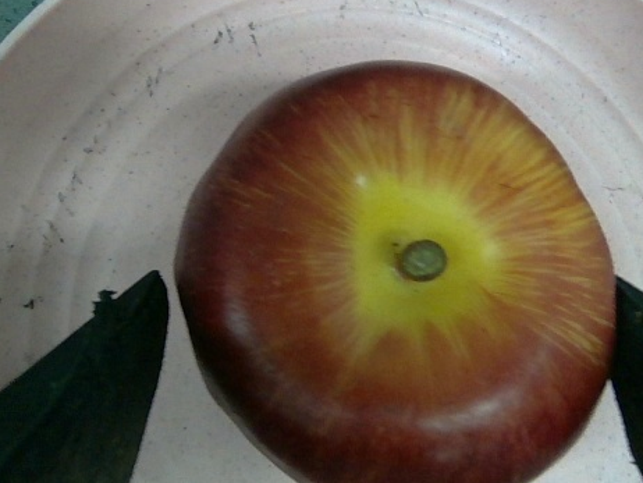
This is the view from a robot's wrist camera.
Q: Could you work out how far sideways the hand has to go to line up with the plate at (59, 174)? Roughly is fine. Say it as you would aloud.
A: seven centimetres left
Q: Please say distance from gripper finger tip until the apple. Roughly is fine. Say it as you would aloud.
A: two centimetres
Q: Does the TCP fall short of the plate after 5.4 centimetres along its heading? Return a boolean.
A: false
